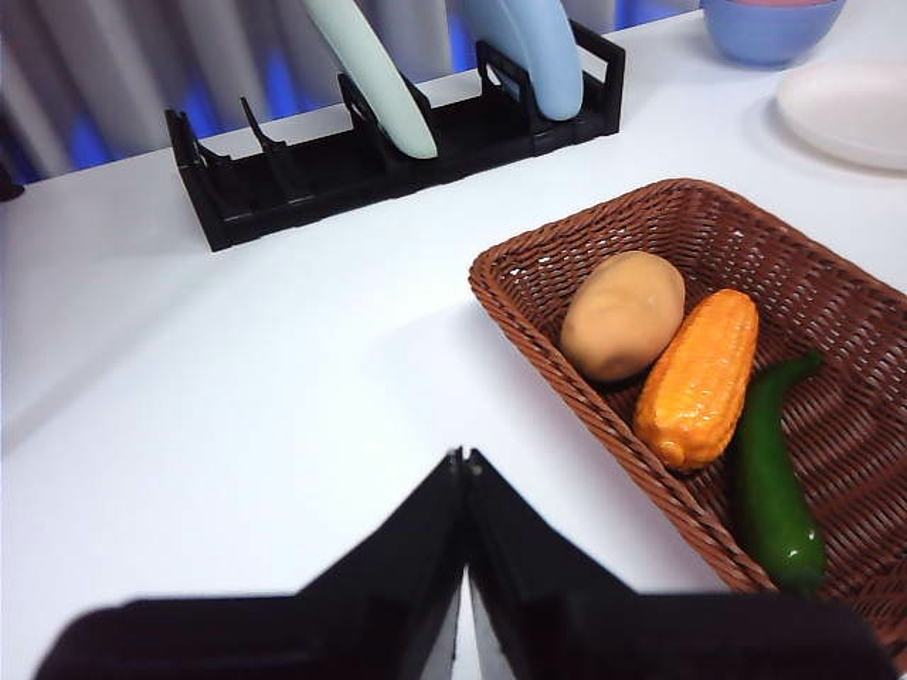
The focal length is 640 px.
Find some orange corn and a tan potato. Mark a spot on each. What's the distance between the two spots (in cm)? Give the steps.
Orange corn: at (696, 374), depth ≈ 32.5 cm
Tan potato: at (620, 316), depth ≈ 33.9 cm
Difference in the image plane ≈ 4.6 cm
Depth difference = 33.9 − 32.5 = 1.4 cm
Total distance = √(difference in the image plane² + depth difference²) = √(4.6² + 1.4²) = 4.8 cm
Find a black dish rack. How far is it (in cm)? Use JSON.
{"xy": [332, 167], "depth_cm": 59.4}
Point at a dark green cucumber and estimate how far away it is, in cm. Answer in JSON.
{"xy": [773, 483], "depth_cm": 30.0}
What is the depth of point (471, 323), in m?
0.459
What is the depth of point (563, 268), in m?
0.430
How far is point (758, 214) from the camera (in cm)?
41.1
